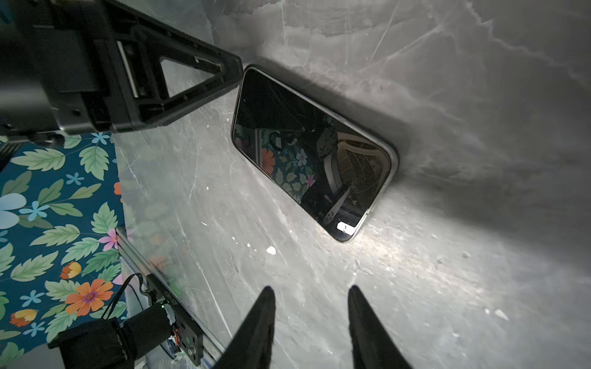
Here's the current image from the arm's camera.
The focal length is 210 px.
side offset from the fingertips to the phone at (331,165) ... 1.8 centimeters right.
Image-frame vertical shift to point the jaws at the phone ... Up.
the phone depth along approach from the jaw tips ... 7.4 centimeters.
